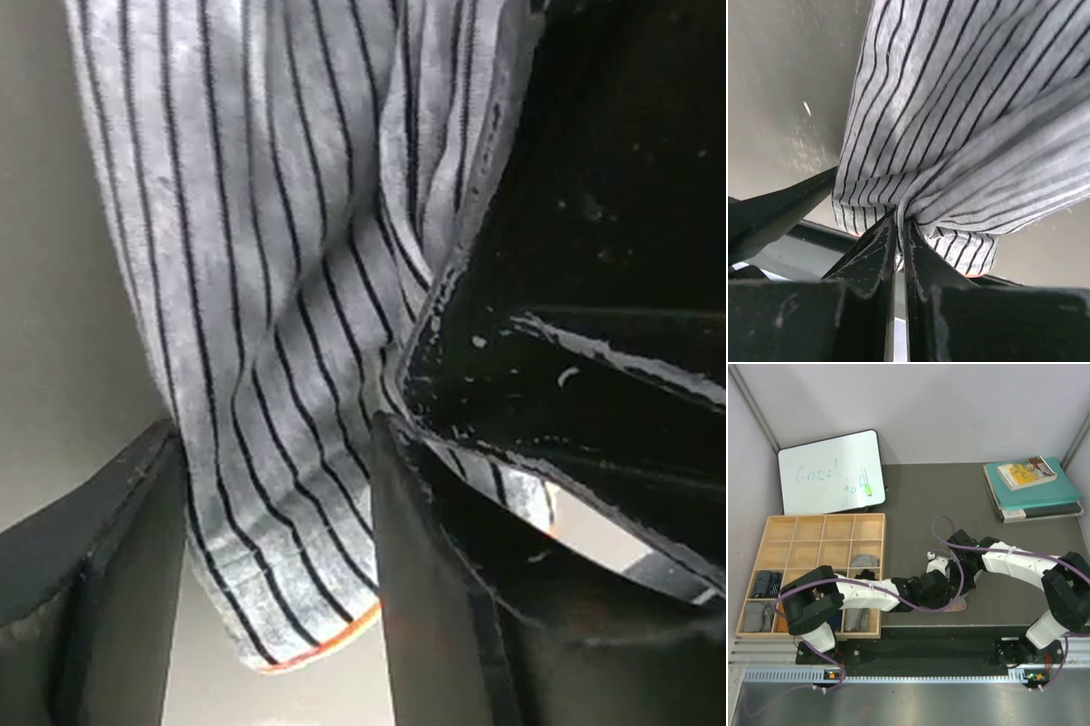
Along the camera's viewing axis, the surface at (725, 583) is 8.4 centimeters out.
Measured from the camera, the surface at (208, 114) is 12.4 centimeters away.
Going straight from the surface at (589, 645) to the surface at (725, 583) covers 4.4 centimeters.
